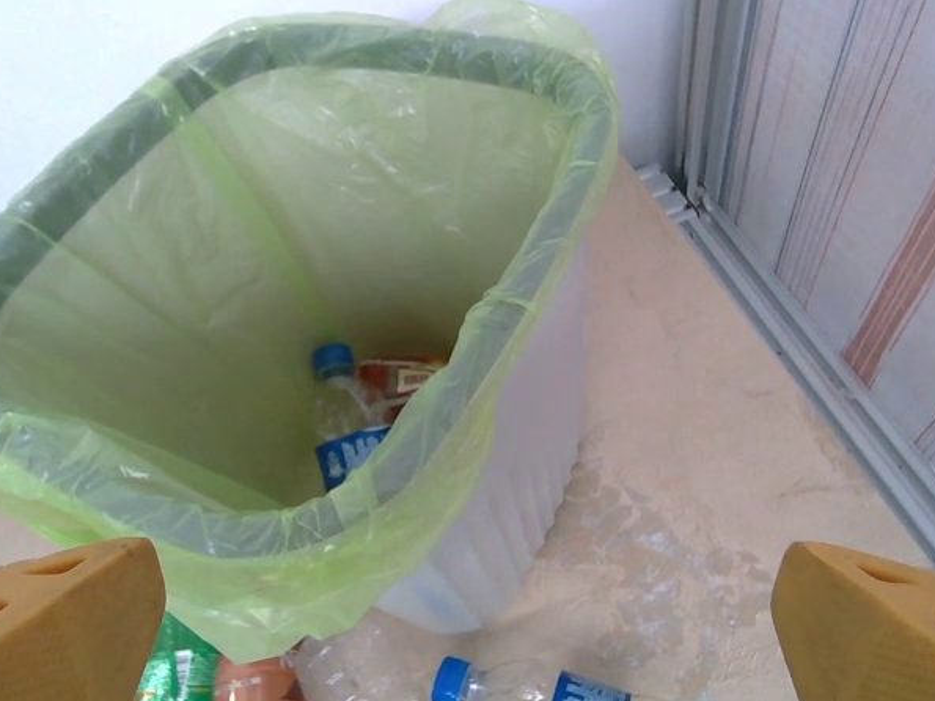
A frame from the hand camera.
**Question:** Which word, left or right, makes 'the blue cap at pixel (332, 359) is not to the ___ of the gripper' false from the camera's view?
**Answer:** left

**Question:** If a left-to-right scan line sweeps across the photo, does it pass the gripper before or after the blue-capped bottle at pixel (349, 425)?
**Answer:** after

